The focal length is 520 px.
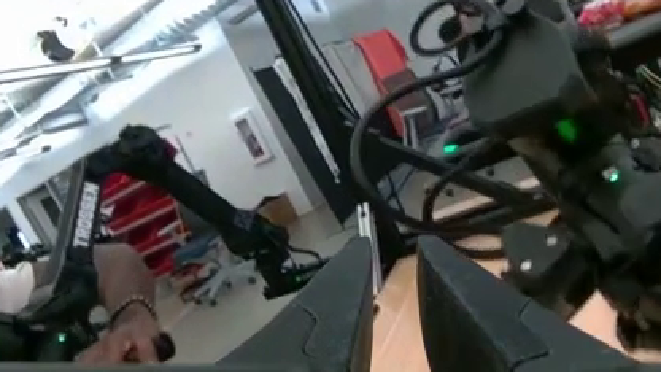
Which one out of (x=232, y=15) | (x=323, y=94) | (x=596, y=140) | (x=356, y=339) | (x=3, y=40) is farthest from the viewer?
(x=232, y=15)

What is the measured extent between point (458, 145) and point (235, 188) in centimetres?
437.2

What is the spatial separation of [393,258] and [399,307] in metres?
0.17

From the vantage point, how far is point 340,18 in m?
5.14

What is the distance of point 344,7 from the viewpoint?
16.806 feet

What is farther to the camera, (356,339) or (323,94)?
(323,94)

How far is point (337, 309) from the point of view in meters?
0.07

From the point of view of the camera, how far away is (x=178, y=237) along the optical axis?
16.402 feet

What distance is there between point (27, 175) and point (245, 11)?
99.12 inches

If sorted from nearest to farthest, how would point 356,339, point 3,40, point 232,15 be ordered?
point 356,339 → point 3,40 → point 232,15

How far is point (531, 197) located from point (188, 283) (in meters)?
4.51

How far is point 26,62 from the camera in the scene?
14.471 feet

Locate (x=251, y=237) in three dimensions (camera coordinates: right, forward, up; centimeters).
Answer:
(-14.0, 93.6, -9.2)

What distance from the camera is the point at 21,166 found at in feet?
15.48

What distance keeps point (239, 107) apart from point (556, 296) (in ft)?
16.88

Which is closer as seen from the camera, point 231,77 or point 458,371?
point 458,371

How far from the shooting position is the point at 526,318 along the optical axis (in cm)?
6.9

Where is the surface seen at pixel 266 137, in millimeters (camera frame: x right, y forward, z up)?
(-648, 5255, 495)

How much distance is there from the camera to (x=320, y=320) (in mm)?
69

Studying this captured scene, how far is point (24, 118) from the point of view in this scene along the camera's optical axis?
15.710 ft

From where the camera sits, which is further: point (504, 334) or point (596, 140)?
point (596, 140)

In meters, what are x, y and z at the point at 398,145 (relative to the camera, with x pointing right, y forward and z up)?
(0.106, 0.802, 0.064)

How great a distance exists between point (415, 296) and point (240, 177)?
15.573 ft
